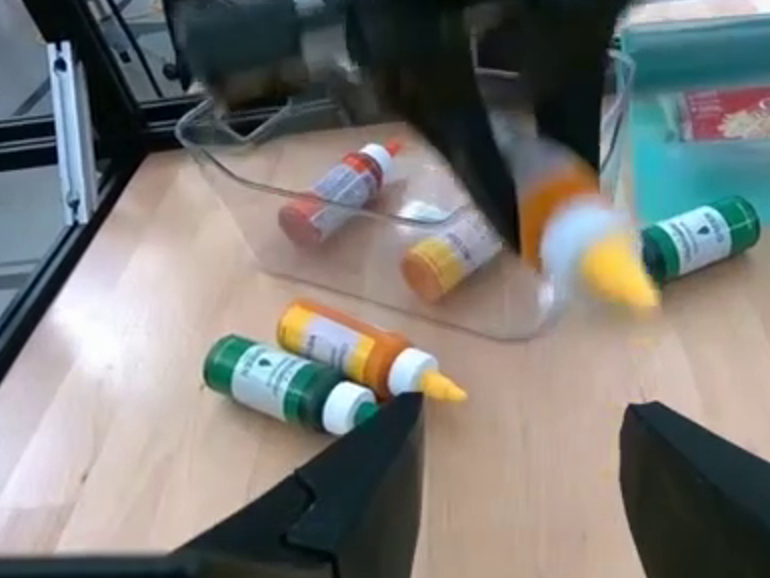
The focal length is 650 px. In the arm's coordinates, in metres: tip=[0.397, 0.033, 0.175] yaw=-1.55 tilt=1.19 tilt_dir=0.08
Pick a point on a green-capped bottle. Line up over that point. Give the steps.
Green-capped bottle: pixel (287, 379)
Spot straight below the gripper: below the image
Error right in the image ≈ -0.128 m
Error up in the image ≈ 0.157 m
Image right, in the arm's axes = (cos(yaw), sin(yaw)) = (cos(-1.55), sin(-1.55)) = (0.021, -1.000)
Image up, in the arm's axes = (-sin(yaw), cos(yaw)) = (1.000, 0.021)
Move = error right × image right + error up × image up = -0.128 × (0.021, -1.000) + 0.157 × (1.000, 0.021) = (0.154, 0.131) m
Target = tip + move = (0.397, 0.033) + (0.154, 0.131) = (0.551, 0.164) m
Length of the move = √(0.154² + 0.131²) = 0.202 m
Lined up before the move (within 0.02 m)? 0.202 ≥ 0.02, so no
